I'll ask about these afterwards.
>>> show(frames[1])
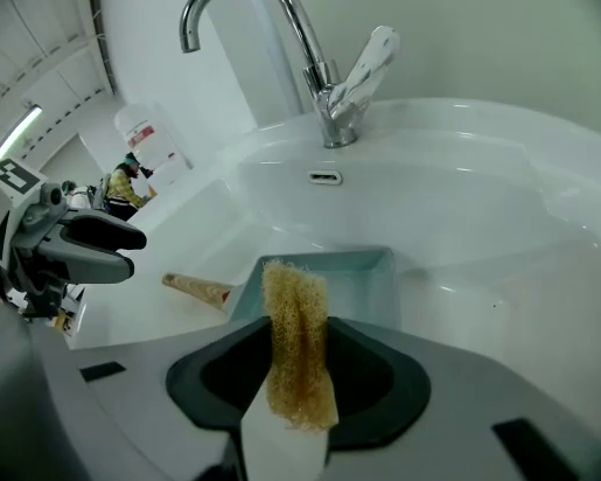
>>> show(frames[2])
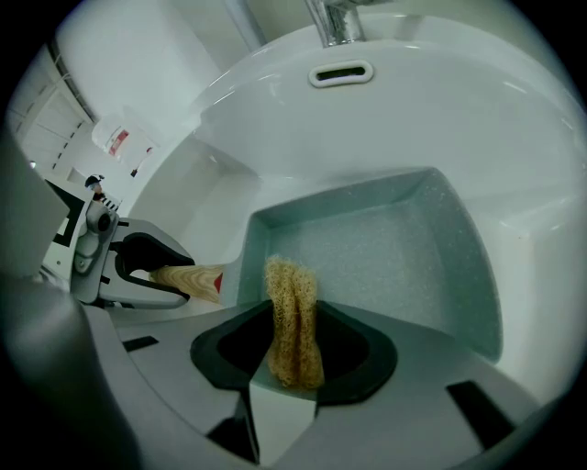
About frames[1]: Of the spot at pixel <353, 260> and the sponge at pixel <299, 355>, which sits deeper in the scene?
The spot at pixel <353, 260>.
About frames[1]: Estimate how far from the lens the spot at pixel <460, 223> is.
Approximately 0.135 meters.
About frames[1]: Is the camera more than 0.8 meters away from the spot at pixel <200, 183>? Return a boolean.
False
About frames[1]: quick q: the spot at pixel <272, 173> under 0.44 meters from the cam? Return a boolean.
True
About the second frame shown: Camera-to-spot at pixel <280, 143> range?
Approximately 0.155 meters.
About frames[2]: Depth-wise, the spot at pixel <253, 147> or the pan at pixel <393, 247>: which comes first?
The pan at pixel <393, 247>.
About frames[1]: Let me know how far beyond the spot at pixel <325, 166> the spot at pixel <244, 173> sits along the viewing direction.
Approximately 0.125 meters.
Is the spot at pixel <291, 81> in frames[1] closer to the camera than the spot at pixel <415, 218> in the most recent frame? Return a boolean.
False
